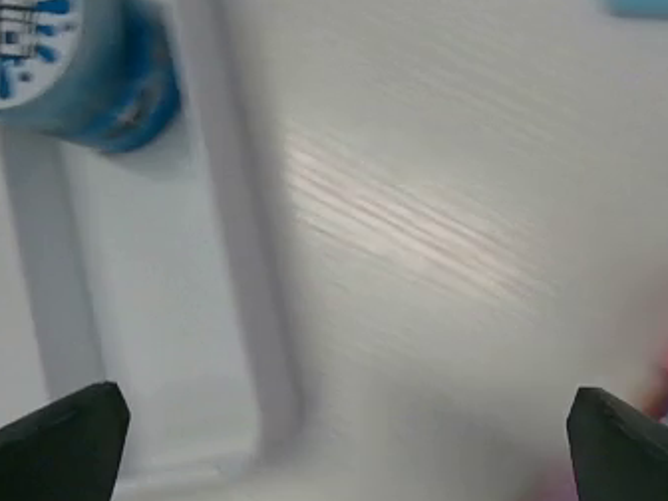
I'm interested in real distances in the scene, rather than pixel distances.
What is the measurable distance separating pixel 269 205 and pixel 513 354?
0.11 meters

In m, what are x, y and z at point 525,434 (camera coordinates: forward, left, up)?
(0.272, -0.069, -0.066)

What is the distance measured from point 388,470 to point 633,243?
12.0 cm

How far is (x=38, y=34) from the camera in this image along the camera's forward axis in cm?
25.3

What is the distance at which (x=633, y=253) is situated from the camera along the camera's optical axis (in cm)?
26.7

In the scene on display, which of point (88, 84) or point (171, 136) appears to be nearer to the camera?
point (88, 84)

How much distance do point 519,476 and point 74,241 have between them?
19.7 centimetres

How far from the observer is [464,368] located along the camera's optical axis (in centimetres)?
28.0

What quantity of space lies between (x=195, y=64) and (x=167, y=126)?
41mm

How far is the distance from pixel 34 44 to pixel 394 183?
0.423 feet

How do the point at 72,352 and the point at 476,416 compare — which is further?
the point at 72,352

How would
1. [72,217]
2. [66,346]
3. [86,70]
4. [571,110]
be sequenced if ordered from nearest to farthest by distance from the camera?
[86,70] < [571,110] < [66,346] < [72,217]

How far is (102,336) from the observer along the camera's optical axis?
318mm

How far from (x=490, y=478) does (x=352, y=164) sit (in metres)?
0.13

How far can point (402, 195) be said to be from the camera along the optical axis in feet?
0.95

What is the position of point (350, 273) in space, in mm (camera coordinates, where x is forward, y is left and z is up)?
(294, -7, -9)

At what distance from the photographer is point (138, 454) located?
0.31 m

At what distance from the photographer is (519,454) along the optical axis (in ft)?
0.90

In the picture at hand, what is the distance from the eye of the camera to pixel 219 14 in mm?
315

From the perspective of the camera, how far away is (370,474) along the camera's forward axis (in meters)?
0.29

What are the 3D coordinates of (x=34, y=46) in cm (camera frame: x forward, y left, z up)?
(25.3, 9.3, 6.3)

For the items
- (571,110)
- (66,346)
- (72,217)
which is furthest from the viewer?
(72,217)

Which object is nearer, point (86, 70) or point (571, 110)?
point (86, 70)
